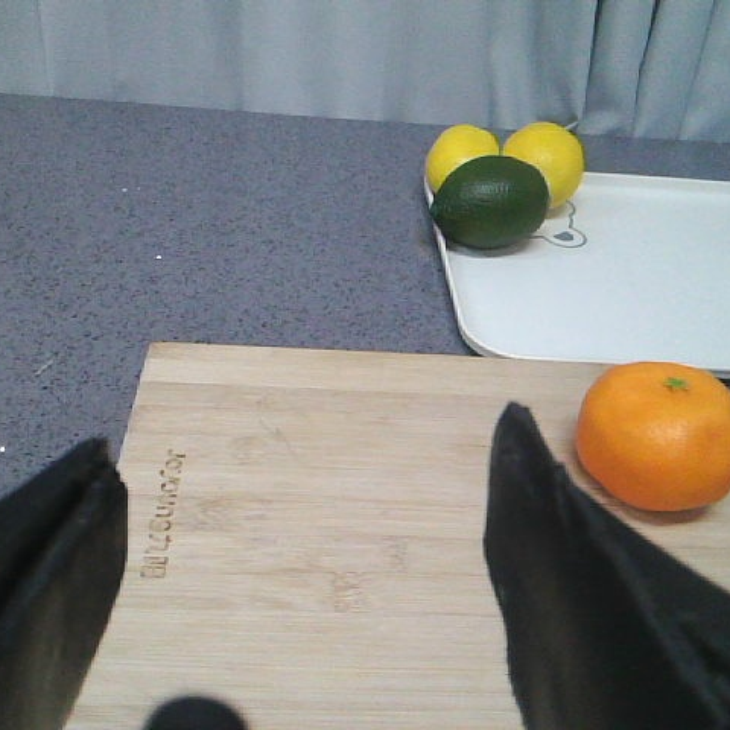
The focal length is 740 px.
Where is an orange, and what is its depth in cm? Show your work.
Position in the image: (662, 429)
Edge pixels: (662, 362), (662, 510)
Apparent span = 510 − 362 = 148 px
Actual span ≈ 6.8 cm
Depth = focal length × actual span ÷ apparent span = 740 × 6.8 ÷ 148 = 34.0 cm
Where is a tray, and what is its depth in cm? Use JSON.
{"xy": [679, 269], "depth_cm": 56.1}
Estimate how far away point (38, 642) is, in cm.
8.3
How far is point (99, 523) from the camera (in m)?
0.097
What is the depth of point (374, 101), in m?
0.742
